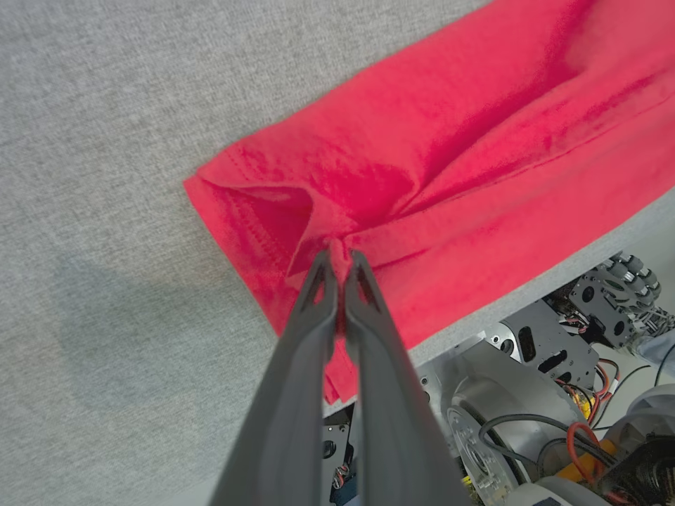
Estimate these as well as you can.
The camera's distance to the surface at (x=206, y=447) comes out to 7 inches.
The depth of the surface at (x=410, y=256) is 6 inches.
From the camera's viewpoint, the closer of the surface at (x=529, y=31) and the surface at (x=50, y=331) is the surface at (x=50, y=331).
